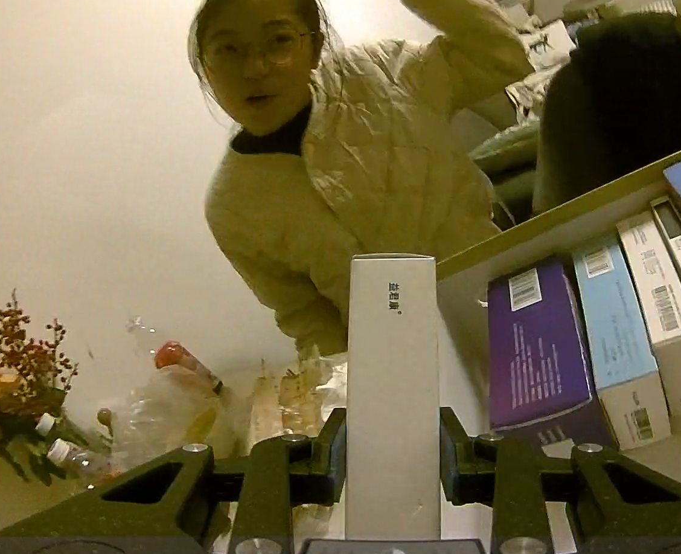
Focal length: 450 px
Q: Looking at this photo, would you say point (x=413, y=185) is nearer to the camera than point (x=666, y=429)?
A) Yes
B) No
A: B
Q: Length of the straight line joining point (x=673, y=282) and point (x=116, y=294)?
A) 61cm
B) 86cm
A: B
Q: What's the camera's distance to point (x=116, y=294)?
A) 80cm
B) 46cm
A: A
